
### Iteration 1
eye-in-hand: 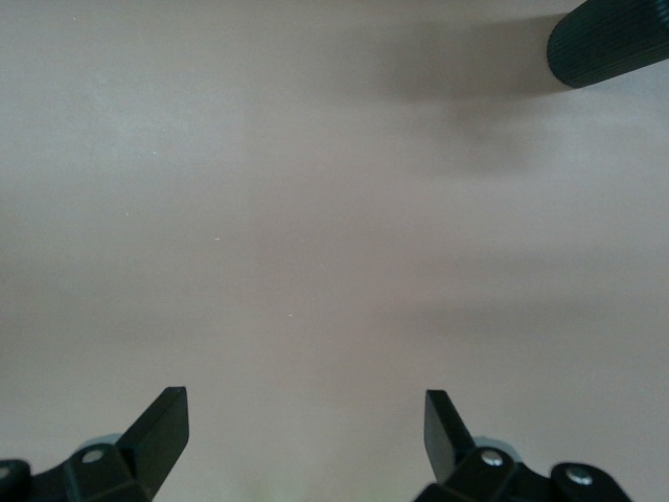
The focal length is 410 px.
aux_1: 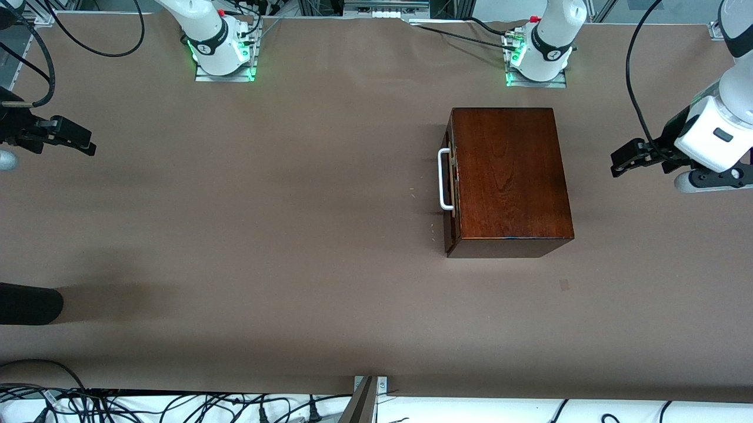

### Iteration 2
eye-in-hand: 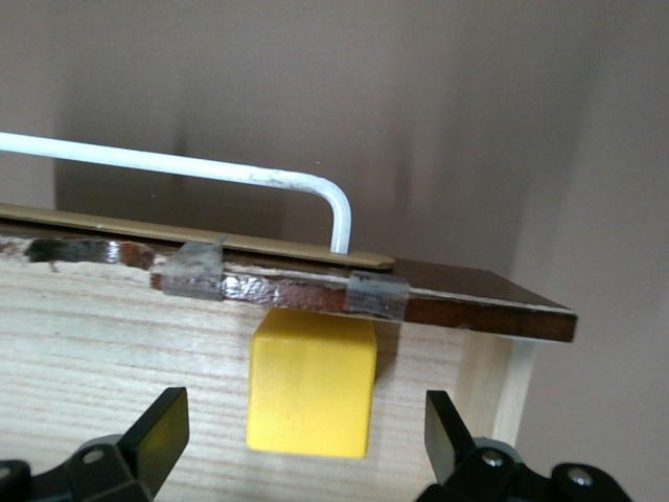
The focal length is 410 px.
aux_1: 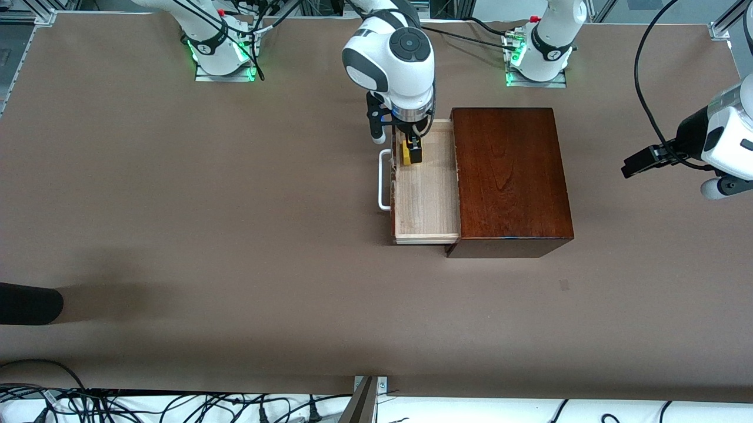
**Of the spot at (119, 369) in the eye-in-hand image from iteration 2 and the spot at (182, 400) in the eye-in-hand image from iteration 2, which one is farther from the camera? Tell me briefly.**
I think the spot at (119, 369) in the eye-in-hand image from iteration 2.

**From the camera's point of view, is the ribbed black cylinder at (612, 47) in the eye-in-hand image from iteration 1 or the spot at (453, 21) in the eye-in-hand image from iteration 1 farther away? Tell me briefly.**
It's the spot at (453, 21) in the eye-in-hand image from iteration 1.

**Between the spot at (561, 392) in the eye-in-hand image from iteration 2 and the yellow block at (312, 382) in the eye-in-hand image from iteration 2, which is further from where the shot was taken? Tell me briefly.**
I'd go with the spot at (561, 392) in the eye-in-hand image from iteration 2.

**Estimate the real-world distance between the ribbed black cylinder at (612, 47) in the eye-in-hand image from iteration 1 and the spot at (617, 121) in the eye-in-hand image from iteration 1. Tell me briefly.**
Approximately 167 millimetres.

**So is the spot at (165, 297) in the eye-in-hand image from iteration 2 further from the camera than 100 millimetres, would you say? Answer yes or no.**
yes

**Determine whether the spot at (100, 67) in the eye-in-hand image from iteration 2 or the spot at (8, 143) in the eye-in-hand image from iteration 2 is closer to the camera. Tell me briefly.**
It's the spot at (8, 143) in the eye-in-hand image from iteration 2.

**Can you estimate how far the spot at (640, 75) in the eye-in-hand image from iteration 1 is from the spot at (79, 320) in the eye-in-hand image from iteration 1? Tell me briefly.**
About 864 millimetres, straight-line.

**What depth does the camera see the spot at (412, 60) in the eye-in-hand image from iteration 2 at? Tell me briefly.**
Looks like 283 millimetres.

